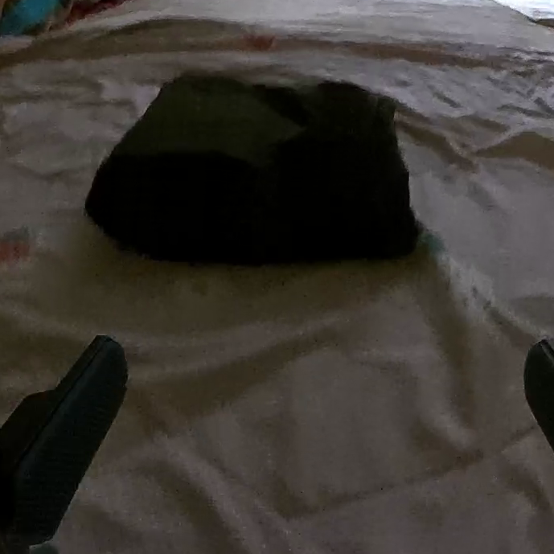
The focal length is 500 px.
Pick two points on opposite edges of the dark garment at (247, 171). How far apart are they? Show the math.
True span ≈ 18.7 cm
Edges: (101, 165), (407, 178)
Span in pixels = √((407 − 101)² + (178 − 165)²) = 306 px
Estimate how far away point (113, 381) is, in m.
0.101
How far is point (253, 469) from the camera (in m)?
0.164
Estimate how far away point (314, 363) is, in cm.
21.2
